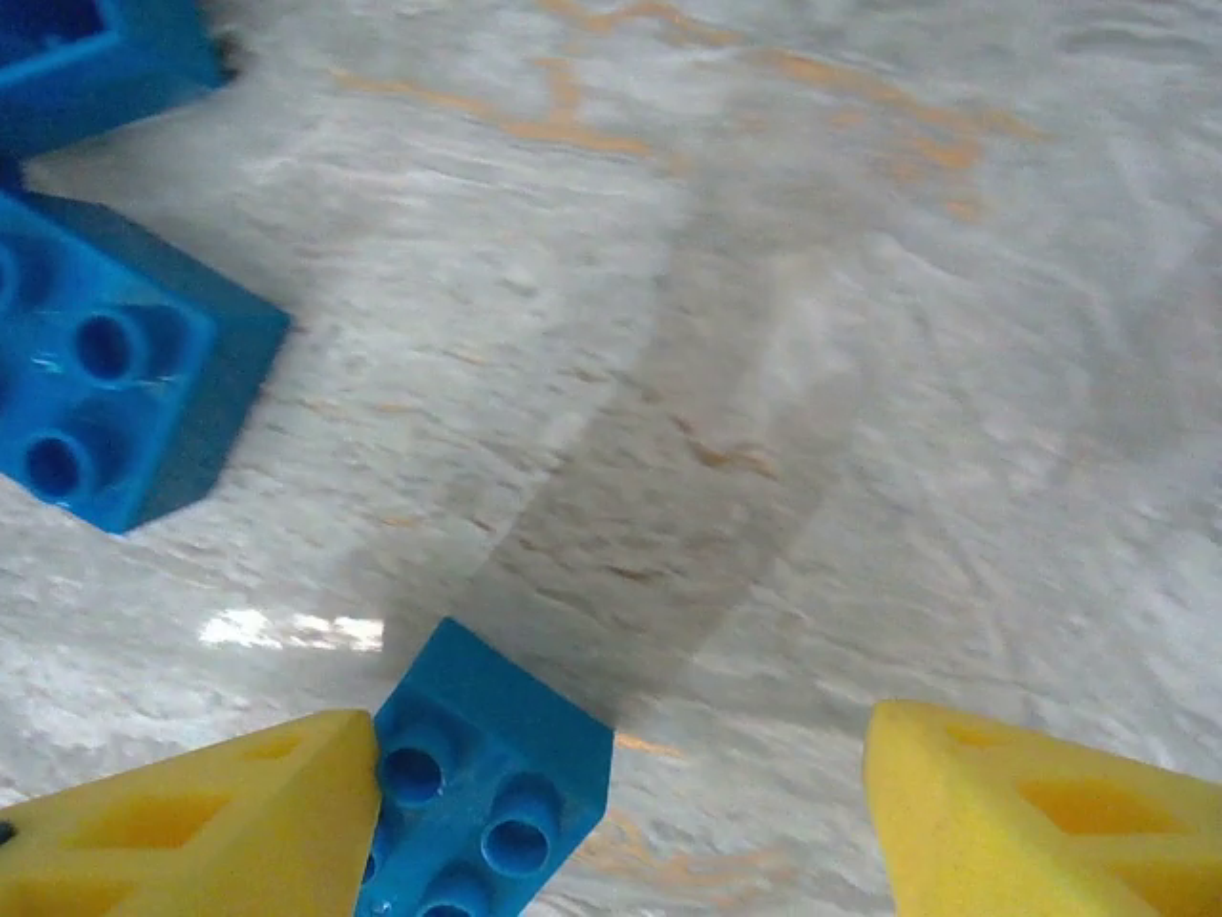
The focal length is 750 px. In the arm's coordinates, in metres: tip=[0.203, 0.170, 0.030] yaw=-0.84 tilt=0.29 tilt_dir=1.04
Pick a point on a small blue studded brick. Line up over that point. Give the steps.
Small blue studded brick: pixel (487, 774)
Where the gripper would land: (632, 674)
Gap right in the picture ≈ -0.017 m
Gap up in the picture ≈ -0.005 m
Picture right, in the arm's axes = (cos(yaw), sin(yaw)) = (cos(-0.84), sin(-0.84)) = (0.667, -0.745)
Picture up, in the arm's axes = (-sin(yaw), cos(yaw)) = (0.745, 0.667)
Move = gap right × picture right + gap up × picture up = -0.017 × (0.667, -0.745) + (-0.005) × (0.745, 0.667) = (-0.015, 0.009) m
Goal = tip + move = (0.203, 0.170) + (-0.015, 0.009) = (0.188, 0.179) m
Length of the move = √((-0.015)² + 0.009²) = 0.017 m
Lined up before the move (within 0.02 m)? 0.017 < 0.02, so yes
